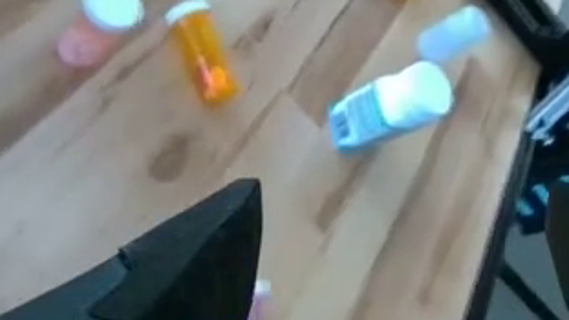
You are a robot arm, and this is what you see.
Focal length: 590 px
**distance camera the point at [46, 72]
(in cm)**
34.1 centimetres

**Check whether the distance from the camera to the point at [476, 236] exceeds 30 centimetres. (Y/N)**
Y

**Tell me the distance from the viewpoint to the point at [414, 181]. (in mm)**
480 millimetres

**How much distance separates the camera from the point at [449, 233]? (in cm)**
48.5 centimetres

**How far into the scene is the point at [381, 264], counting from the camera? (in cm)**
43.6 centimetres

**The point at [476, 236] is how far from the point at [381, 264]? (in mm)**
118 millimetres

